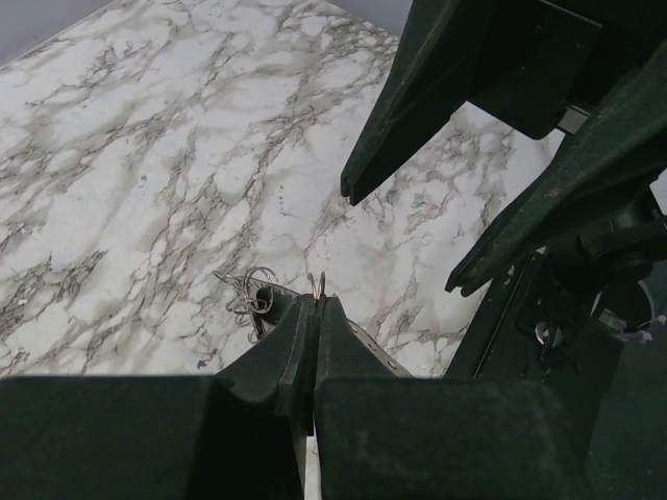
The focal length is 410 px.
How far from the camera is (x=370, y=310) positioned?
445 millimetres

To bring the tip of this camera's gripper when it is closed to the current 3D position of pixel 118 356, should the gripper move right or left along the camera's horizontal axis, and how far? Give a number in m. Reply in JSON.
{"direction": "left", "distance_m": 0.207}

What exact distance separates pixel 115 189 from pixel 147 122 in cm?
11.1

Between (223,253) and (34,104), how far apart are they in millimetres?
343

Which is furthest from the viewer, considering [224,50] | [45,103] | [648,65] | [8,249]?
[224,50]

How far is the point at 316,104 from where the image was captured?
0.581 metres

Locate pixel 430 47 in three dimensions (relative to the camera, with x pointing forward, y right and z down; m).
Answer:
(0.128, 0.030, -0.066)

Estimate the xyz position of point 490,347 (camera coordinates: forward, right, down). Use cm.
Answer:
(44.2, 16.6, 10.0)

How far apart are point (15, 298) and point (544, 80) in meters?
0.495

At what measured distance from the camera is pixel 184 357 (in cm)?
40.2

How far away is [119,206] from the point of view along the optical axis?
1.552 ft

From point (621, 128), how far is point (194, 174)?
0.477 metres

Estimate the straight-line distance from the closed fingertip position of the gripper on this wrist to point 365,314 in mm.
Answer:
299

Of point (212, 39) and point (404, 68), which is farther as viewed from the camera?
point (212, 39)

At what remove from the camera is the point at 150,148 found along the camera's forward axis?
0.517 m

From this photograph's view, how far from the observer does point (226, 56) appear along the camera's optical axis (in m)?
0.611

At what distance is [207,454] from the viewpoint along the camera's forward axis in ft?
0.115

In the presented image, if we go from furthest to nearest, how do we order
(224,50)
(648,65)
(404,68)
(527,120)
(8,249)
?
(224,50)
(8,249)
(527,120)
(404,68)
(648,65)

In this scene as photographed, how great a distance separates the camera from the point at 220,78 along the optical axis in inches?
23.12

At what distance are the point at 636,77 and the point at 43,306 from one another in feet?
1.623

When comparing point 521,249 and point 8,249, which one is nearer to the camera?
point 521,249

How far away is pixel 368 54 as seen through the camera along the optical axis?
25.40 inches

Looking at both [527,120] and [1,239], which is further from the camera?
[1,239]

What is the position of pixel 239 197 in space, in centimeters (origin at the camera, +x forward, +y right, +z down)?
(49.6, -11.9, -7.0)

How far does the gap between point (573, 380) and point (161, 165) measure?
0.536m

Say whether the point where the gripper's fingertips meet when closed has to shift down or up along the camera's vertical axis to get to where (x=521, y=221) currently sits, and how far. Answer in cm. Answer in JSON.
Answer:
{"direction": "up", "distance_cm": 2.8}

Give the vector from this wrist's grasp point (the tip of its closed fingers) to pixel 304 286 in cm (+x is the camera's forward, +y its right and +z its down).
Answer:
(30.1, -2.9, 1.6)
